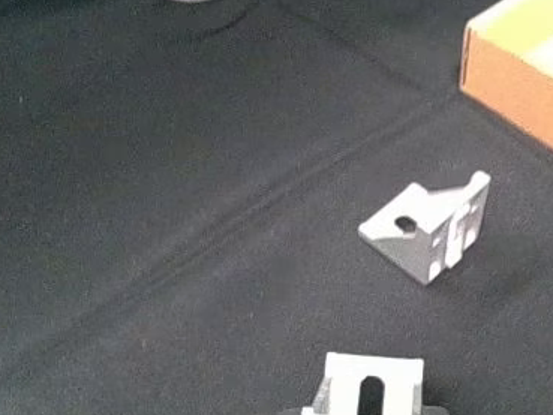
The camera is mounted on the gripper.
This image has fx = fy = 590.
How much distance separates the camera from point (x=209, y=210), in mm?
That's 283mm.

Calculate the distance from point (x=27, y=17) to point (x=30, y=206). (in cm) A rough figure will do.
Roughly 17cm in a straight line.

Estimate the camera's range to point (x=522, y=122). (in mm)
Roughly 285mm from the viewpoint.

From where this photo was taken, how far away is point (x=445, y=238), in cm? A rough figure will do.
Roughly 22cm.

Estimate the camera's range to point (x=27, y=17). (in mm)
The depth is 408mm.

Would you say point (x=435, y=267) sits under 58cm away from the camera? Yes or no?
yes

